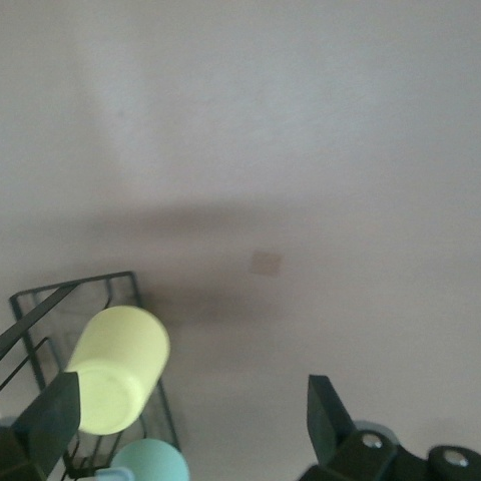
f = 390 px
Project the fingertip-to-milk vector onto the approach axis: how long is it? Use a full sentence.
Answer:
No milk in view, so I can't say.
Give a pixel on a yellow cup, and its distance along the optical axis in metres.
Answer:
column 115, row 369, 0.260 m
